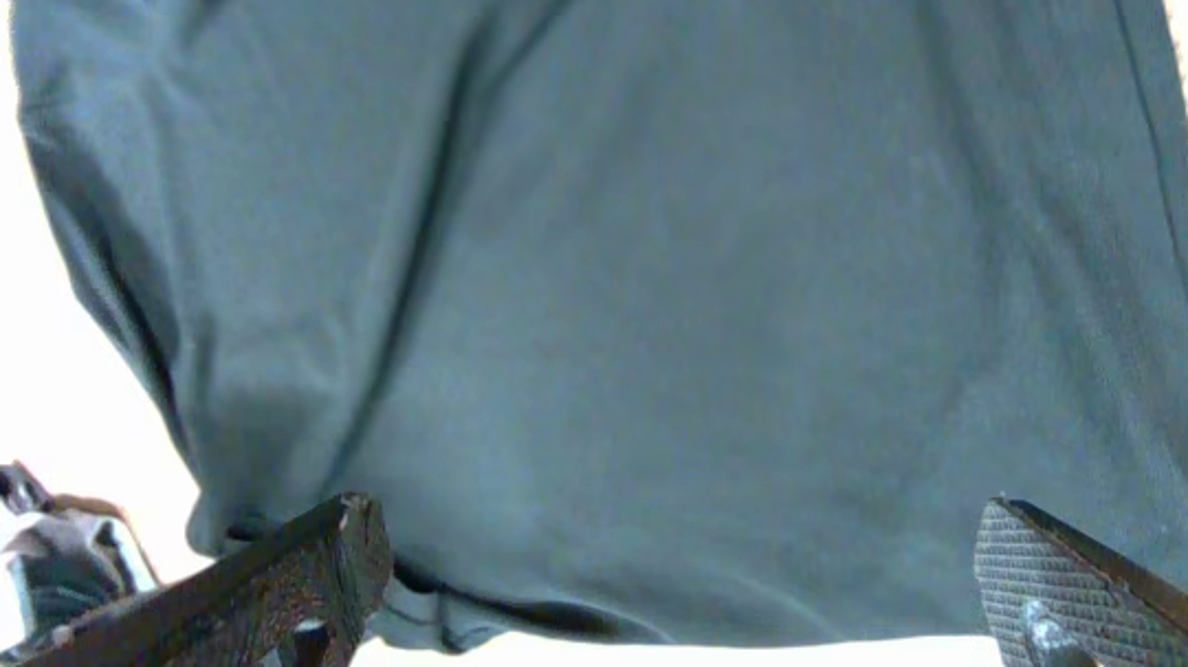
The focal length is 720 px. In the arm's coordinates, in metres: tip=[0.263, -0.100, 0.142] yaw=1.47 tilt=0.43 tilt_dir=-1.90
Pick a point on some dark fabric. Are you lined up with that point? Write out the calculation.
Dark fabric: at (623, 201)
Where the gripper would land: (882, 236)
Gap right in the image ≈ -0.094 m
Gap up in the image ≈ 0.002 m
Image right, in the arm's axes = (cos(yaw), sin(yaw)) = (cos(1.47), sin(1.47)) = (0.101, 0.995)
Image up, in the arm's axes = (-sin(yaw), cos(yaw)) = (-0.995, 0.101)
Move = gap right × image right + gap up × image up = -0.094 × (0.101, 0.995) + 0.002 × (-0.995, 0.101) = (-0.011, -0.093) m
Goal = tip + move = (0.263, -0.100) + (-0.011, -0.093) = (0.252, -0.193) m
Length of the move = √((-0.011)² + (-0.093)²) = 0.094 m
Lined up (within 0.02 m)? 0.094 ≥ 0.02, so no
